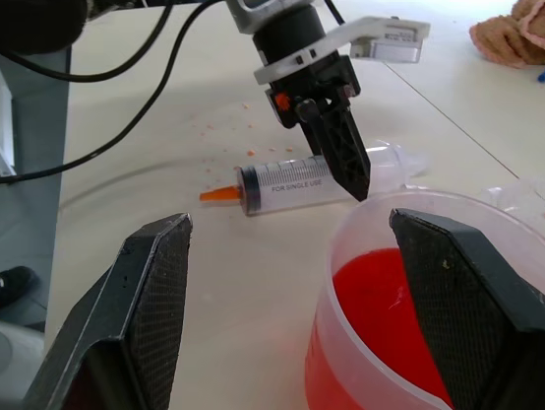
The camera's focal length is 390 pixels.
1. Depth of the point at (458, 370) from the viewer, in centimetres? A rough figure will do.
About 7 cm from the camera.
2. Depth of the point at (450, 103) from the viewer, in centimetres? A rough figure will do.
About 45 cm from the camera.
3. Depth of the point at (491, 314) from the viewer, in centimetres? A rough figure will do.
About 6 cm from the camera.
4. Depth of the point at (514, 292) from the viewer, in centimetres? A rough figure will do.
About 6 cm from the camera.
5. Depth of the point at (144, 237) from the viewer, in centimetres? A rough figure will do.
About 8 cm from the camera.
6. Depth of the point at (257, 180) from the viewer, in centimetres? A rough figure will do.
About 29 cm from the camera.
